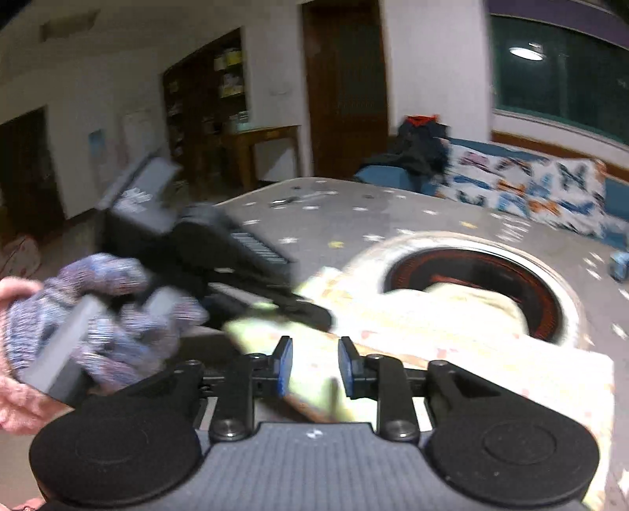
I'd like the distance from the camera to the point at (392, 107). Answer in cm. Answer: Approximately 201.4 cm.
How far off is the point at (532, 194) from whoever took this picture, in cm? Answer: 139.2 cm, roughly.
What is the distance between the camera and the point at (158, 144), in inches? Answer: Close to 154.6 in.
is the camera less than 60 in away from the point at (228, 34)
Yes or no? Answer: no
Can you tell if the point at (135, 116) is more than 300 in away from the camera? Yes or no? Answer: no
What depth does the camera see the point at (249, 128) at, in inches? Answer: Estimated at 110.7 in.
